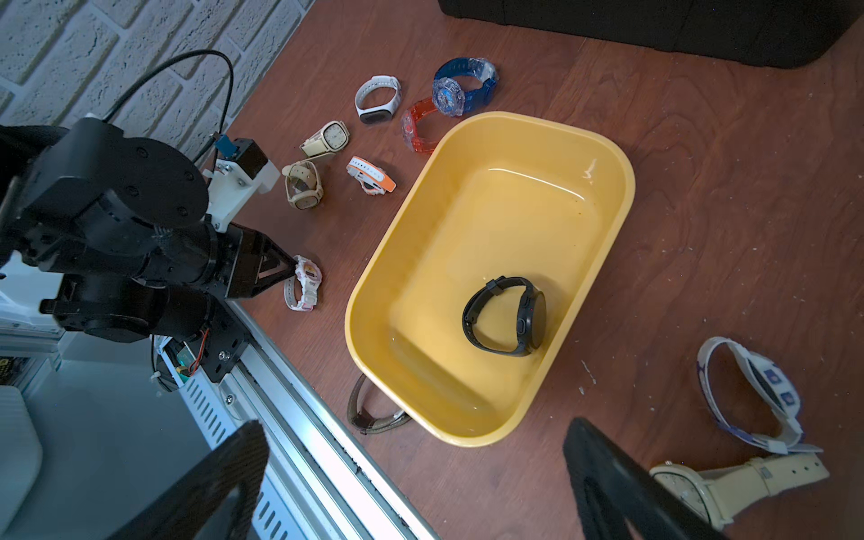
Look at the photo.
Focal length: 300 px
If a cursor that belongs on the beige watch at (x=718, y=492) sat on the white watch at (x=328, y=141) instead, which way would it be off, left or right?
left
Going sideways from the left border of the picture to the blue translucent watch at (x=454, y=102), would the path cross the beige watch at (x=718, y=492)'s horizontal position?
no
To bring the cream-strapped watch at (x=307, y=271) into the middle of the view after focusing on the blue translucent watch at (x=454, y=102), should I tell the operator to pan right or left?
left
Suppose the picture is drawn on a screen starting at its top row. Which shows up first, the white watch at (x=328, y=141) or the beige watch at (x=718, y=492)?
the white watch
